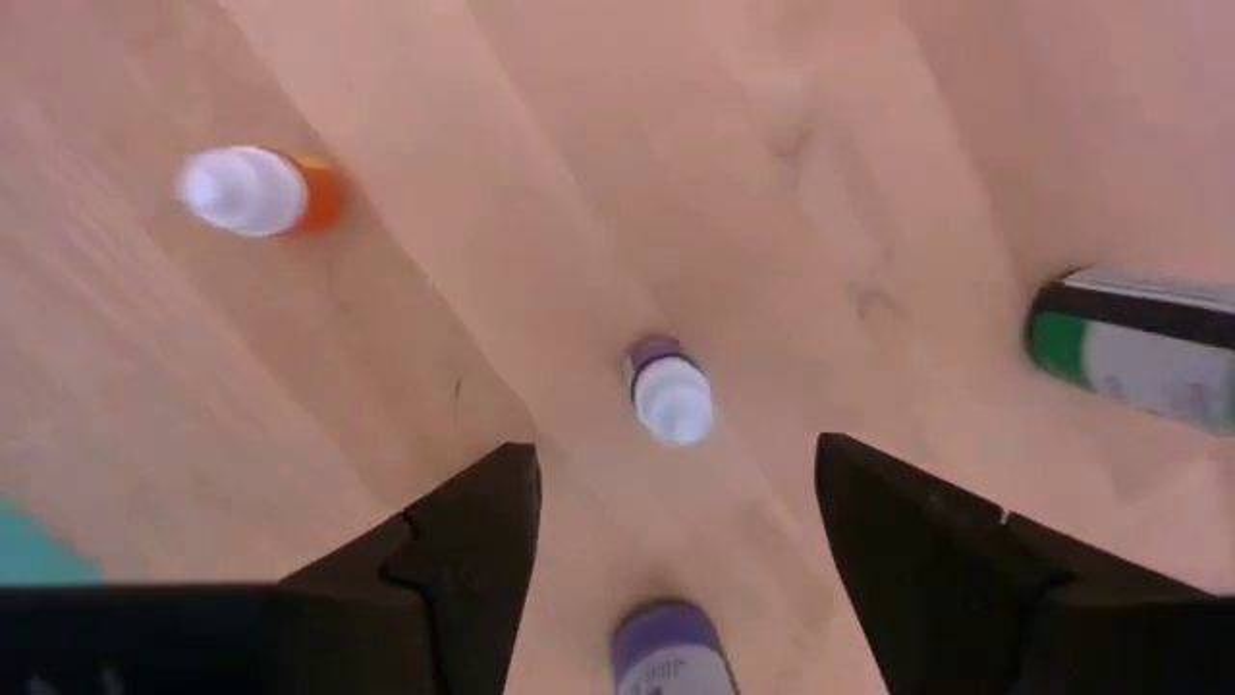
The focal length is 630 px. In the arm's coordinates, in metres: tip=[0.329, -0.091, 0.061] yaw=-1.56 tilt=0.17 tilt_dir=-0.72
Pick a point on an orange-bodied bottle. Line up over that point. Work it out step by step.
Orange-bodied bottle: at (259, 190)
Where the gripper would land: (647, 391)
Error right in the picture ≈ -0.079 m
Error up in the picture ≈ 0.046 m
Picture right, in the arm's axes = (cos(yaw), sin(yaw)) = (cos(-1.56), sin(-1.56)) = (0.011, -1.000)
Picture up, in the arm's axes = (-sin(yaw), cos(yaw)) = (1.000, 0.011)
Move = error right * picture right + error up * picture up = -0.079 * (0.011, -1.000) + 0.046 * (1.000, 0.011) = (0.045, 0.080) m
New position = tip + move = (0.329, -0.091) + (0.045, 0.080) = (0.374, -0.011) m
Distance to move = sqrt(0.045^2 + 0.080^2) = 0.092 m
Lined up to begin with (within 0.02 m)? 0.092 >= 0.02, so no
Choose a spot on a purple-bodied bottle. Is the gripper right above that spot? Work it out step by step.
Purple-bodied bottle: at (668, 392)
Where the gripper would land: (647, 391)
Error right in the picture ≈ 0.005 m
Error up in the picture ≈ 0.001 m
Picture right, in the arm's axes = (cos(yaw), sin(yaw)) = (cos(-1.56), sin(-1.56)) = (0.011, -1.000)
Picture up, in the arm's axes = (-sin(yaw), cos(yaw)) = (1.000, 0.011)
Move = error right * picture right + error up * picture up = 0.005 * (0.011, -1.000) + 0.001 * (1.000, 0.011) = (0.001, -0.005) m
New position = tip + move = (0.329, -0.091) + (0.001, -0.005) = (0.330, -0.096) m
Distance to move = sqrt(0.001^2 + (-0.005)^2) = 0.005 m
Lined up (within 0.02 m)? 0.005 < 0.02, so yes
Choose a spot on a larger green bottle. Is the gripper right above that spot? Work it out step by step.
Larger green bottle: at (1133, 346)
Where the gripper would land: (647, 391)
Error right in the picture ≈ 0.114 m
Error up in the picture ≈ 0.011 m
Picture right, in the arm's axes = (cos(yaw), sin(yaw)) = (cos(-1.56), sin(-1.56)) = (0.011, -1.000)
Picture up, in the arm's axes = (-sin(yaw), cos(yaw)) = (1.000, 0.011)
Move = error right * picture right + error up * picture up = 0.114 * (0.011, -1.000) + 0.011 * (1.000, 0.011) = (0.012, -0.114) m
New position = tip + move = (0.329, -0.091) + (0.012, -0.114) = (0.341, -0.205) m
Distance to move = sqrt(0.012^2 + (-0.114)^2) = 0.115 m
Lined up (within 0.02 m)? 0.115 >= 0.02, so no
